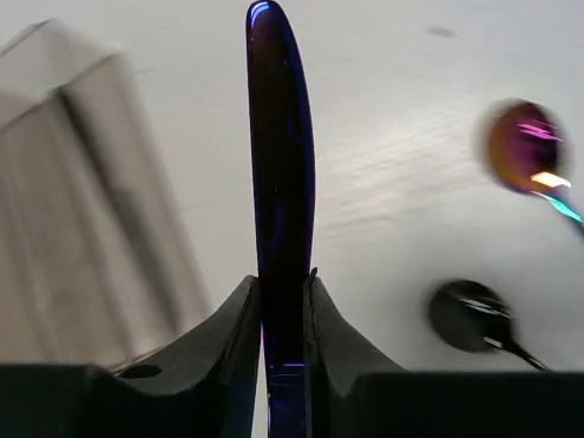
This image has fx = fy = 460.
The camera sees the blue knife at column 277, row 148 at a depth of 124 mm.
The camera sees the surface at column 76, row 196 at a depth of 371 mm.
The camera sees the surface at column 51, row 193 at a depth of 380 mm.
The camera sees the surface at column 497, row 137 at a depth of 239 mm.
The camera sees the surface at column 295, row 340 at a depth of 133 mm.
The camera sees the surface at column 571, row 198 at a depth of 245 mm.
